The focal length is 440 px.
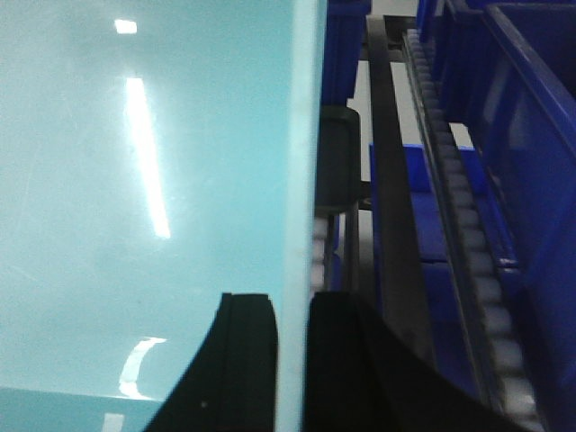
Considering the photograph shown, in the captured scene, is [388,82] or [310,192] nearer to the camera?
[310,192]

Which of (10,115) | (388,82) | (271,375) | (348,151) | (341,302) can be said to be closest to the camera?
(271,375)

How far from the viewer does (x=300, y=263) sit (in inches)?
3.93

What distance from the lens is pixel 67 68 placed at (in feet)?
0.660

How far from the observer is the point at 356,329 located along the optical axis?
93 mm

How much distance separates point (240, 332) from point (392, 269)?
0.365m

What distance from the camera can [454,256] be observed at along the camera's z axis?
510mm

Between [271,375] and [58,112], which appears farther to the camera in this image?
[58,112]

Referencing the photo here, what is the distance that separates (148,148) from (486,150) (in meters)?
0.478

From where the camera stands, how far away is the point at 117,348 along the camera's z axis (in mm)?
209

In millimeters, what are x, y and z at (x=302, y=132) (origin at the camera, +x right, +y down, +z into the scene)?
(3, -17, 109)

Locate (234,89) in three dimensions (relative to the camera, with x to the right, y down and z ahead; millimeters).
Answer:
(-26, -54, 213)

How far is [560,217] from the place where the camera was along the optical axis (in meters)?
0.370

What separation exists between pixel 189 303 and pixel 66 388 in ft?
0.216

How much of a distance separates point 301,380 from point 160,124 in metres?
0.157

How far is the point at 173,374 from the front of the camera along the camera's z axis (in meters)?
0.218

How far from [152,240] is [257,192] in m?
0.055

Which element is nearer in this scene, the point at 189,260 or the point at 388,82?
the point at 189,260

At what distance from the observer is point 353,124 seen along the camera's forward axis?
656 millimetres

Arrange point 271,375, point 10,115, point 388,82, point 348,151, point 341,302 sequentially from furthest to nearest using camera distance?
point 388,82
point 348,151
point 10,115
point 341,302
point 271,375

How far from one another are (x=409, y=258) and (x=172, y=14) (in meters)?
0.334

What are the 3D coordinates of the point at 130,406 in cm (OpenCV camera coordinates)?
(-7.5, 9.7, 21.3)

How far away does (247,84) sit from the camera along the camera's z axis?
0.708 ft
